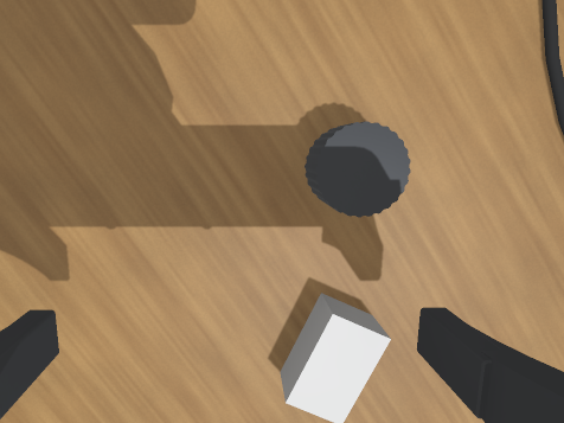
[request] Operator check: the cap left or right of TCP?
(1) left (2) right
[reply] 2
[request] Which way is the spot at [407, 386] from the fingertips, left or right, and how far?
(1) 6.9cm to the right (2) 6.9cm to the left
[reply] 1
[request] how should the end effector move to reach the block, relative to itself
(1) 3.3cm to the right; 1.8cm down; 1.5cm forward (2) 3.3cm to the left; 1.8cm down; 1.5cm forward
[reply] 1
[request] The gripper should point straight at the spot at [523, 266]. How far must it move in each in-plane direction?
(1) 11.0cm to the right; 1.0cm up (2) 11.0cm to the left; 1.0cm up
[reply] 1
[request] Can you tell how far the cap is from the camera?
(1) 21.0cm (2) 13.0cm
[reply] 2
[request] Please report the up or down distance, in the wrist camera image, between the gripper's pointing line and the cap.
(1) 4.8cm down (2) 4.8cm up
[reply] 2
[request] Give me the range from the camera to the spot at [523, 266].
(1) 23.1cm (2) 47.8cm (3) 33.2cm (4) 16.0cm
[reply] 4
